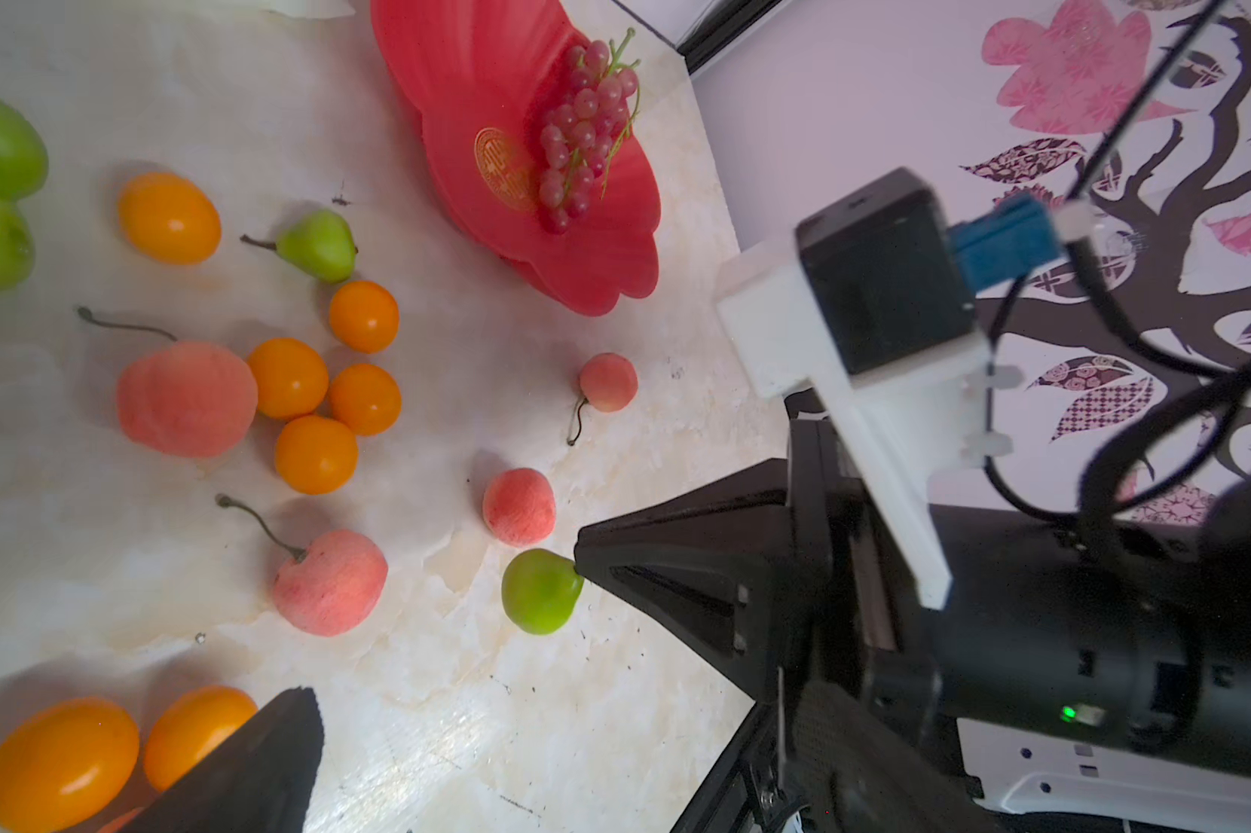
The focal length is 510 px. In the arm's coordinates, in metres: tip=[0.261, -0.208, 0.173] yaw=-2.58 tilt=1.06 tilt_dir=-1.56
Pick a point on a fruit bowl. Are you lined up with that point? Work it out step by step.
Fruit bowl: pixel (474, 54)
Where the gripper would land, going straight down: (274, 681)
Gap right in the image: about 0.056 m
Gap up in the image: about 0.383 m
Image right, in the arm's axes = (cos(yaw), sin(yaw)) = (cos(-2.58), sin(-2.58)) = (-0.846, -0.533)
Image up, in the arm's axes = (-sin(yaw), cos(yaw)) = (0.533, -0.846)
Move = gap right * image right + gap up * image up = 0.056 * (-0.846, -0.533) + 0.383 * (0.533, -0.846) = (0.157, -0.354) m
Target = tip + move = (0.261, -0.208) + (0.157, -0.354) = (0.418, -0.562) m
Length of the move = sqrt(0.157^2 + (-0.354)^2) = 0.387 m
Lined up (within 0.02 m)? 0.387 >= 0.02, so no
